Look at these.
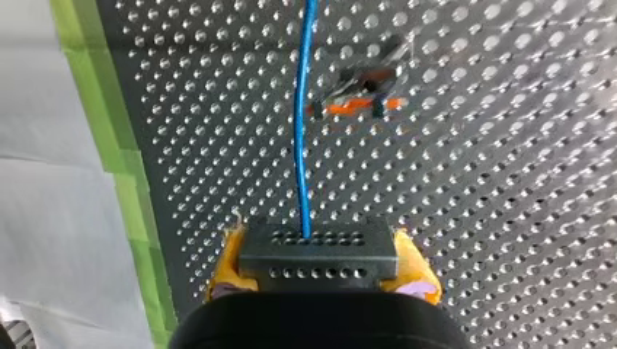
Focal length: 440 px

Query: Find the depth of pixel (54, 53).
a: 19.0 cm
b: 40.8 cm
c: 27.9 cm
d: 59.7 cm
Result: b
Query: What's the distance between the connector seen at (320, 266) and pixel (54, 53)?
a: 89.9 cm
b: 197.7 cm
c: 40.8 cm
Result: c
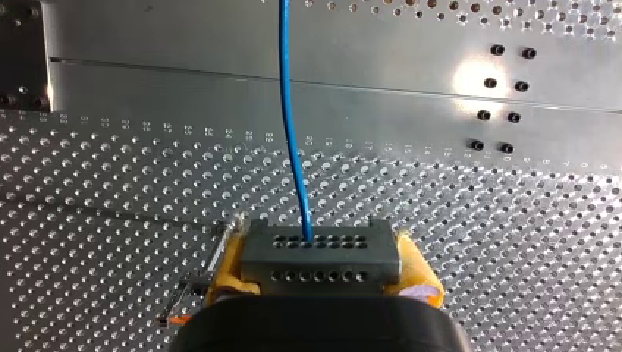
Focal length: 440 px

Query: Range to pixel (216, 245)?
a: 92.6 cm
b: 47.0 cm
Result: b
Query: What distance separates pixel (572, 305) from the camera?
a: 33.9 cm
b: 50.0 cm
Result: b
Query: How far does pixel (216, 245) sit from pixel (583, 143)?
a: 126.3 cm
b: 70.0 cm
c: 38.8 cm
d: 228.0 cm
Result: c
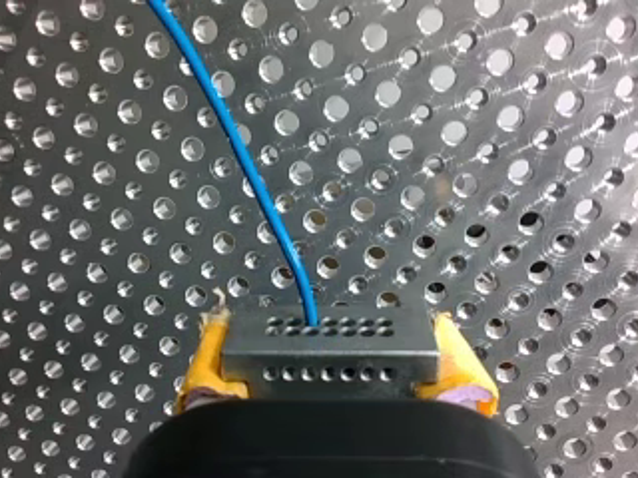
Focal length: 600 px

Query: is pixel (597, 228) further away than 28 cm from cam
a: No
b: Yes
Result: a
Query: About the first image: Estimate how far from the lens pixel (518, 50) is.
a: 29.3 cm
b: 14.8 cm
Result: a
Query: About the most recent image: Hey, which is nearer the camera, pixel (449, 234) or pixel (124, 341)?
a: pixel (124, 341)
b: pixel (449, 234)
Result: b
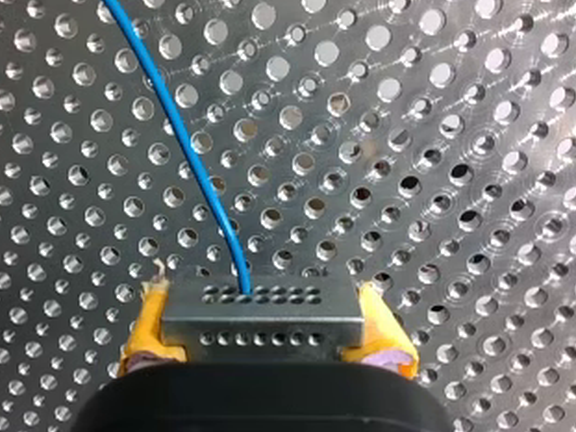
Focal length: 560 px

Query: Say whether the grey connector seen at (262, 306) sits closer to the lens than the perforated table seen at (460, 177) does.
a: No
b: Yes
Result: b
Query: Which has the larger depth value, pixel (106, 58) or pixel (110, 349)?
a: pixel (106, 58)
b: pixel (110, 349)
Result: b
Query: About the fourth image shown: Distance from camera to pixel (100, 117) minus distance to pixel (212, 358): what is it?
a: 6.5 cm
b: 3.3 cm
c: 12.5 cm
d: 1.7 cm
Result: c
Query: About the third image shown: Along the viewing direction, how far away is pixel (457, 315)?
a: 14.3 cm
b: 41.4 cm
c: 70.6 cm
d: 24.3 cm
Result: d
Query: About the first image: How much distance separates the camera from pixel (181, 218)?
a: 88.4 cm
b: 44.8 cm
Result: b
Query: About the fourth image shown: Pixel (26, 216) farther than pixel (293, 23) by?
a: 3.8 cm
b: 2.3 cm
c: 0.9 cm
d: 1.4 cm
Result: a
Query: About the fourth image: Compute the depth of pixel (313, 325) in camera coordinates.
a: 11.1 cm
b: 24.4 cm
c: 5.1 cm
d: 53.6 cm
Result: a
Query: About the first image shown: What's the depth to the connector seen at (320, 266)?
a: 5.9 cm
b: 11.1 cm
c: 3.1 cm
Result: b
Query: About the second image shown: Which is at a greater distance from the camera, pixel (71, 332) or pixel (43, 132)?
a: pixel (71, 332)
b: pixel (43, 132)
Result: a
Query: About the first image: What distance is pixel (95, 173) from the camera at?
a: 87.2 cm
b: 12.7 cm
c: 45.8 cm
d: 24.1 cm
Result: c
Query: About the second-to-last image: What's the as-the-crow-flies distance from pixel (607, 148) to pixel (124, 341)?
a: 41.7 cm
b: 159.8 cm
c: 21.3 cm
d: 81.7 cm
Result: c
